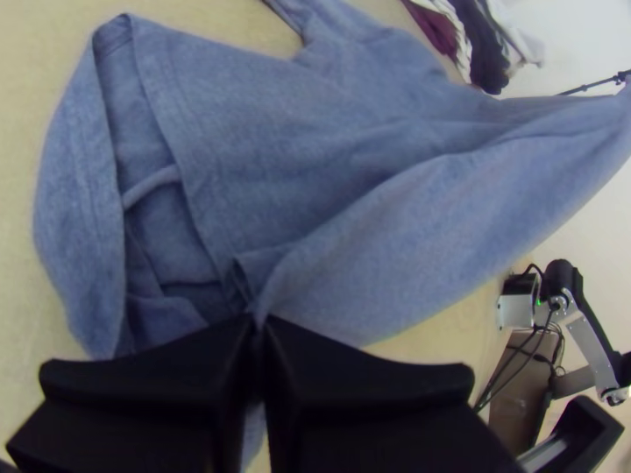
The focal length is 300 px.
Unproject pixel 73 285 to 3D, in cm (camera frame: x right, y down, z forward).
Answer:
(-10.3, 2.1, 9.9)

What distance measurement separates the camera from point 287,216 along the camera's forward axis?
162mm

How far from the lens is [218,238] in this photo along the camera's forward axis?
0.139 m

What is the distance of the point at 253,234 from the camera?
0.150m

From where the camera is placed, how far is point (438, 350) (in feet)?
0.901

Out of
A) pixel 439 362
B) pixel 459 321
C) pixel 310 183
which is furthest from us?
pixel 459 321

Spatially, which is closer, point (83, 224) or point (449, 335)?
point (83, 224)

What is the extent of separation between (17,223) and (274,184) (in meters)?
0.139

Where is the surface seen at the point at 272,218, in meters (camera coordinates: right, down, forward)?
(-0.022, -0.009, 0.158)

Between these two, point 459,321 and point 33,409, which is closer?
point 33,409

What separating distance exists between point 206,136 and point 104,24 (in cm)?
11.1

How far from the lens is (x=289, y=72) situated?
0.615ft

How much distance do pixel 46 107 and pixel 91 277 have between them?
0.328 feet

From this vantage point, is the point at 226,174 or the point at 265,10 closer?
the point at 226,174

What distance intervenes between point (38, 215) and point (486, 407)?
581 millimetres

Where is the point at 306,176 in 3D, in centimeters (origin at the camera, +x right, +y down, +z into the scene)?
(-0.5, -3.4, 17.2)

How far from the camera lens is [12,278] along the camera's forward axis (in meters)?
0.086

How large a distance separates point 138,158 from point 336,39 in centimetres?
20.4

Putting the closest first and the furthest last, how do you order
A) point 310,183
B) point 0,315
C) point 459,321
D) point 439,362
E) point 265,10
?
1. point 0,315
2. point 310,183
3. point 265,10
4. point 439,362
5. point 459,321

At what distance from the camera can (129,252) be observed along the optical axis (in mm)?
118

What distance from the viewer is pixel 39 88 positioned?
0.098 meters

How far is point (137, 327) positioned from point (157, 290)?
0.020m

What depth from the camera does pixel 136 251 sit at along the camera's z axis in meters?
0.120
